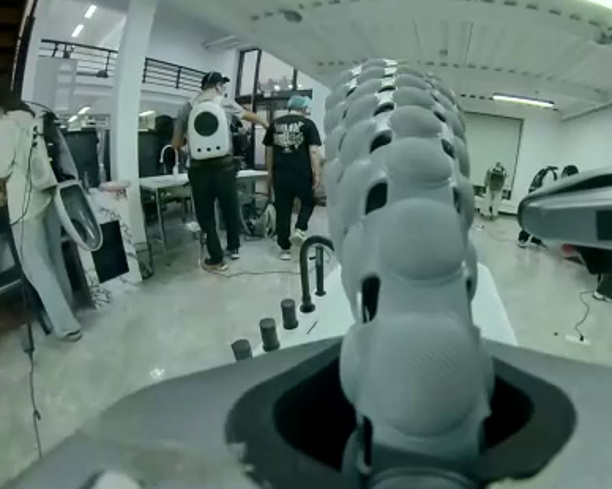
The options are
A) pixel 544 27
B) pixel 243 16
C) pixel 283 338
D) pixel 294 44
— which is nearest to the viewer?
pixel 283 338

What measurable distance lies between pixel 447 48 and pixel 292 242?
3313mm

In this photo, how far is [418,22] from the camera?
1.831 m

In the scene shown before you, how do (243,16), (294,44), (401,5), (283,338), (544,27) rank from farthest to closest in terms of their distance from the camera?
(294,44) → (243,16) → (401,5) → (544,27) → (283,338)

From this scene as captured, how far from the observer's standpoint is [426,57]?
8.575 ft

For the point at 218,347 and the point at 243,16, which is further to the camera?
the point at 243,16

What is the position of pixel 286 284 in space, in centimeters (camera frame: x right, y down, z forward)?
(-16.9, 33.7, 208.3)

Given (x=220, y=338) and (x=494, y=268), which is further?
(x=494, y=268)

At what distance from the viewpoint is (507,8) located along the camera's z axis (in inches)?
39.75

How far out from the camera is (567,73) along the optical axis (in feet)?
4.697

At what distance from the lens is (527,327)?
1.157m

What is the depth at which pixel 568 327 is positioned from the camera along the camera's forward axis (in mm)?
1007

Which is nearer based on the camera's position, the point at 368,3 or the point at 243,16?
the point at 368,3

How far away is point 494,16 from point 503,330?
106.14 inches

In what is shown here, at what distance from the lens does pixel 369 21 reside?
1.979m

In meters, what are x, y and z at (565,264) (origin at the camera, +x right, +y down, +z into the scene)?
(3.026, 0.371, 1.761)

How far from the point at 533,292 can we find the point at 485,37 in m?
3.020

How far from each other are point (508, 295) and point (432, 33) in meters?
3.185

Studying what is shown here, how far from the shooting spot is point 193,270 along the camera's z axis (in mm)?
2280

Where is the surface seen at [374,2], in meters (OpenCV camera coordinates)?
(0.497, -2.532, 1.697)

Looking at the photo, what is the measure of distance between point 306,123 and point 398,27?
1817mm

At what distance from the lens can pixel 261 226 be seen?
306.8cm

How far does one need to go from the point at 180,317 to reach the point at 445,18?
11.215 feet
